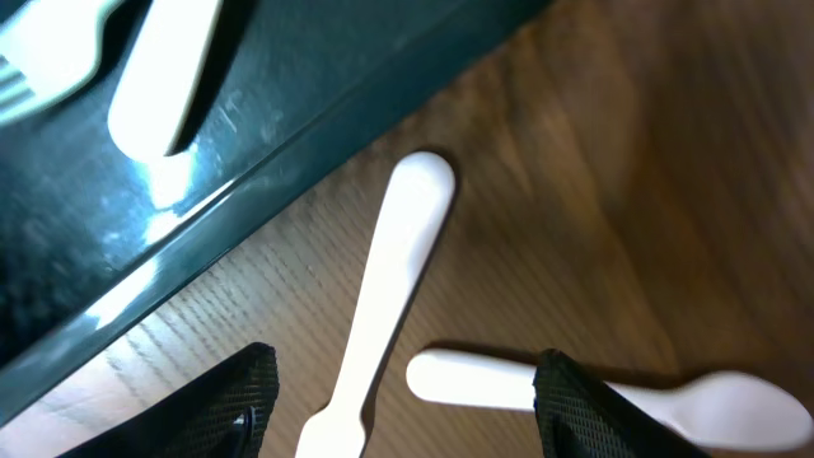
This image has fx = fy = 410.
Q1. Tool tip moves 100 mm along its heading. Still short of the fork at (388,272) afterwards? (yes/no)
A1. No.

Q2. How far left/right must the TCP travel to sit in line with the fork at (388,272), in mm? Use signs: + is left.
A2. +6

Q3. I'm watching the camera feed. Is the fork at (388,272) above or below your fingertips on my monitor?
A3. Above.

